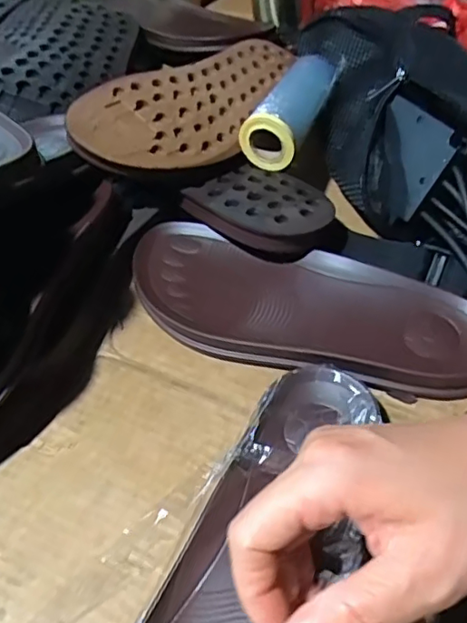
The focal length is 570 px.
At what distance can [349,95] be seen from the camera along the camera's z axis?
46.1 cm

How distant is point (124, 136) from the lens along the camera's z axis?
15.76 inches

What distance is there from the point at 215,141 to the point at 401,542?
0.322m

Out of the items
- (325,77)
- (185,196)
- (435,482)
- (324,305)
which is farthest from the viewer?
(325,77)

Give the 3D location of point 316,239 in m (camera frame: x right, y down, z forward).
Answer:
(0.056, -0.048, 0.379)

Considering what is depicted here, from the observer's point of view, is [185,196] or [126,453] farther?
[185,196]

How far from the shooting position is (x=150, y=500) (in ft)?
1.034

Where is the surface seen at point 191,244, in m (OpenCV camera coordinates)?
(-0.030, -0.049, 0.421)

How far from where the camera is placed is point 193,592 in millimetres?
265

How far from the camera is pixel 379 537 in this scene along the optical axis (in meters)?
0.200

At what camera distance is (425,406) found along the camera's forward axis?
33.3 centimetres

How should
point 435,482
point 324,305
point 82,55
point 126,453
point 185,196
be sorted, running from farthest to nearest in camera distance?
point 82,55 > point 185,196 > point 324,305 > point 126,453 > point 435,482

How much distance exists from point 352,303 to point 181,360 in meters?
0.117

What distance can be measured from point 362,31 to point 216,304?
0.275m

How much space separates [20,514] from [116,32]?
45.9cm

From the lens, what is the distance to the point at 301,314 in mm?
363

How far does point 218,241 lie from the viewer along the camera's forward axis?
0.420m

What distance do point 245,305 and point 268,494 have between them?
184 mm

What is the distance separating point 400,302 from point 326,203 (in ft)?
0.298

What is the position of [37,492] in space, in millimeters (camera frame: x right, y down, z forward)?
(-108, 101, 321)

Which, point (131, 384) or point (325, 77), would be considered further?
point (325, 77)

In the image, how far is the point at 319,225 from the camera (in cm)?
38.2
